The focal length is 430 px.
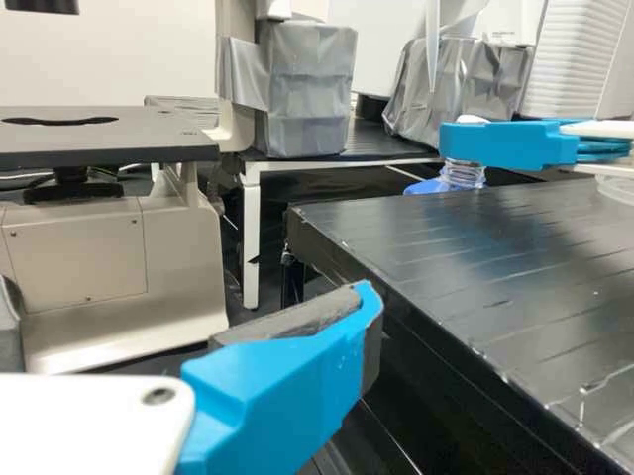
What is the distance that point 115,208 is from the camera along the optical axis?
0.339 metres

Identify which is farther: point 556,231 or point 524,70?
point 524,70

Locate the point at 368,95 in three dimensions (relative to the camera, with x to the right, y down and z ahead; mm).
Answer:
(76, -214, 651)

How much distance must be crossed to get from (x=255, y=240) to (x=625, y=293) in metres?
0.294

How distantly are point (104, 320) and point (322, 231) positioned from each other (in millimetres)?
216

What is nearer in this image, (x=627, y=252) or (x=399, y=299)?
(x=399, y=299)

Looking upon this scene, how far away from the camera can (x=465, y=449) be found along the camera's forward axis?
16.3 cm

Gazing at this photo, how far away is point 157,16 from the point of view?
927mm

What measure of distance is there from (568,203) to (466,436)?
0.240 m

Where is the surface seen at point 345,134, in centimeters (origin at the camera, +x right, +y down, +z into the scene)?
(2.8, -10.2, 42.4)

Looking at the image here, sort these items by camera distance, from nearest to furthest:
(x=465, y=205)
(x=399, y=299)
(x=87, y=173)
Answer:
(x=399, y=299) → (x=465, y=205) → (x=87, y=173)

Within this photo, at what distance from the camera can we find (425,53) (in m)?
0.466

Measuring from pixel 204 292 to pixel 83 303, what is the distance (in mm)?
93

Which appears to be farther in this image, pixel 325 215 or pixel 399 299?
pixel 325 215

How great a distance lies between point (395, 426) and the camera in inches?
8.07

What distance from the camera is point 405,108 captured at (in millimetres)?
519

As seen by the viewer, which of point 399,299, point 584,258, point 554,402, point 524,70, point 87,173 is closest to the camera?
point 554,402

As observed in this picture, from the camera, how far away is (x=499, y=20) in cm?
45.7

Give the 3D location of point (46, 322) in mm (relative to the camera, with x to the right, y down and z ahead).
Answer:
(-206, 64, 332)

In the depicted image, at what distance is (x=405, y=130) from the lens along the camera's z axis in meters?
0.522

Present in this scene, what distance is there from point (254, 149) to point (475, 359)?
0.301m

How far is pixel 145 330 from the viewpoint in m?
0.369

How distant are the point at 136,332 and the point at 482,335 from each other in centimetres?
29.9
